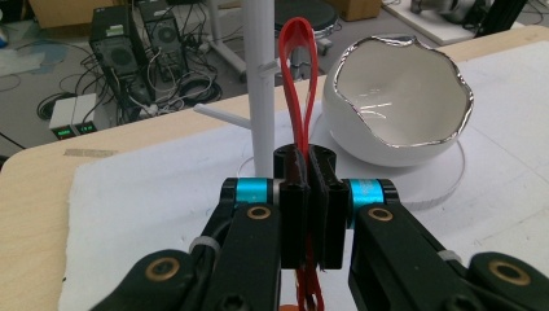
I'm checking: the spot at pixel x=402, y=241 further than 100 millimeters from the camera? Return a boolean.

false

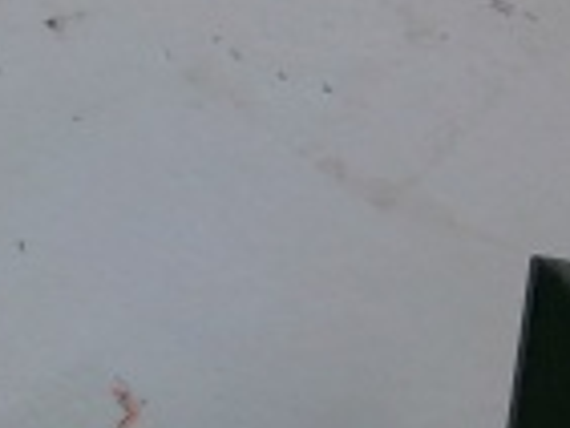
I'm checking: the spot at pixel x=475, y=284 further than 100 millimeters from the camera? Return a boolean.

true

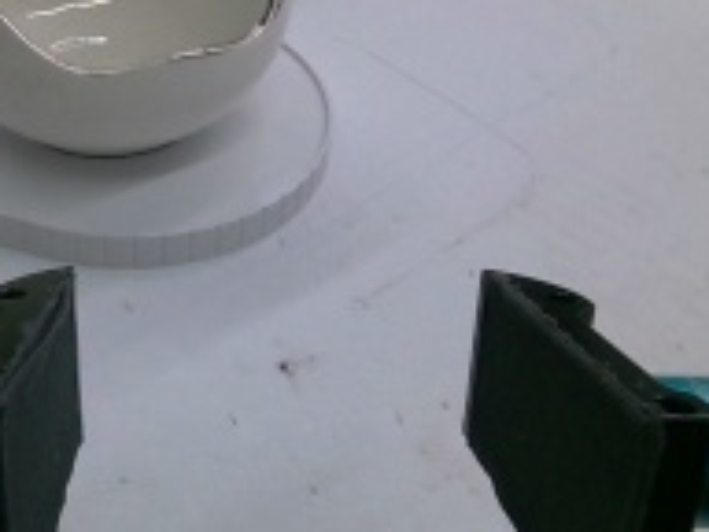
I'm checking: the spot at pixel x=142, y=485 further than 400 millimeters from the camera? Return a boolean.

false

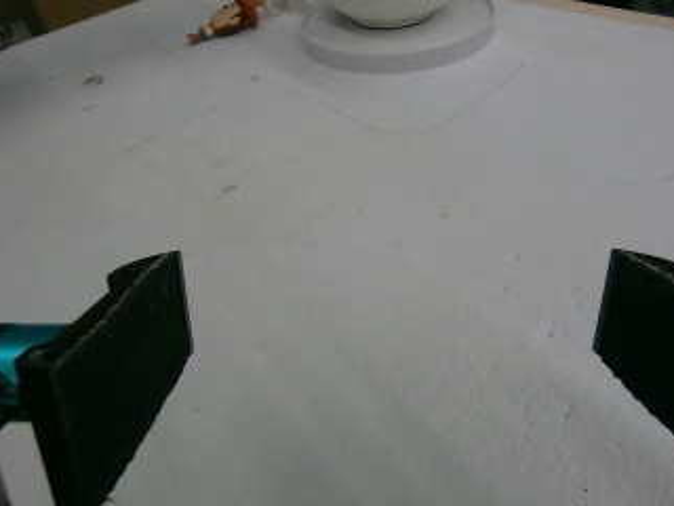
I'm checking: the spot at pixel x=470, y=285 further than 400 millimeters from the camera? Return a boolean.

false

